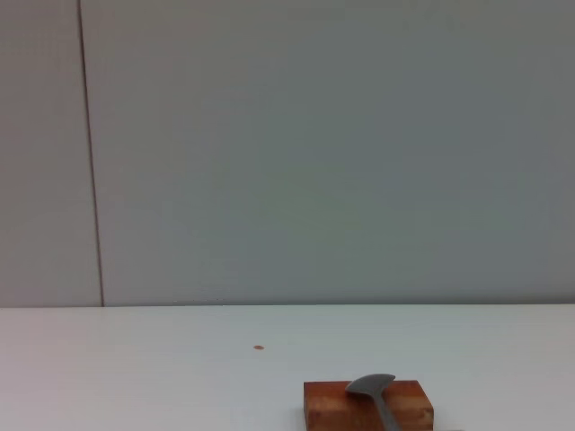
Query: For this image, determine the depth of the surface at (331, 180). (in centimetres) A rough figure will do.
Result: 44
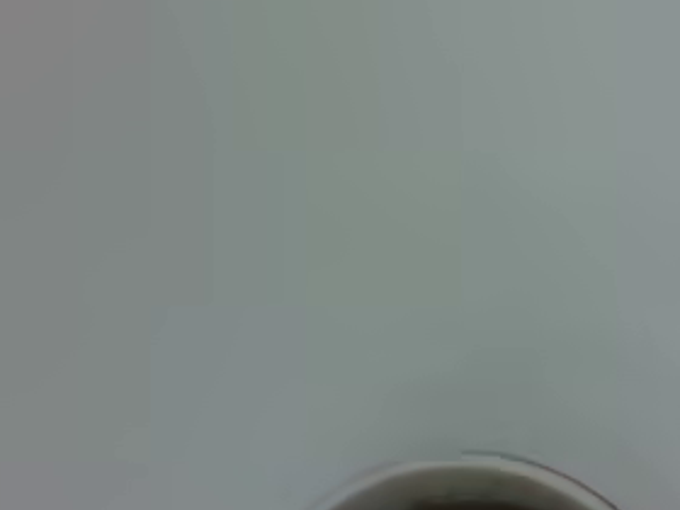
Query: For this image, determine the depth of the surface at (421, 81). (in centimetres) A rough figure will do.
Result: 39
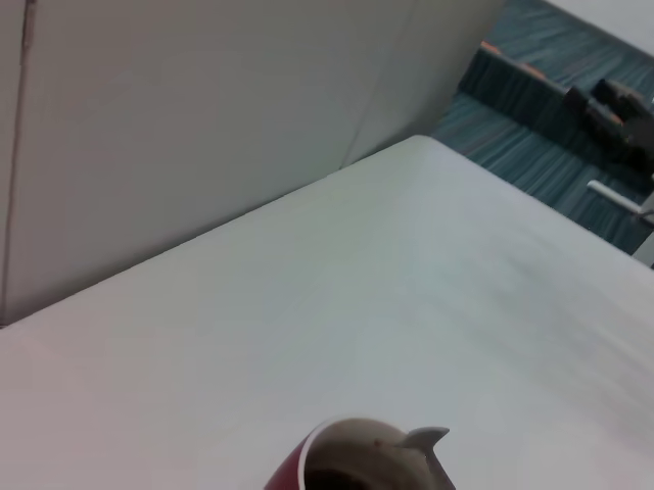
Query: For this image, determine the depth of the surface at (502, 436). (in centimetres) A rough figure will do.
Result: 46
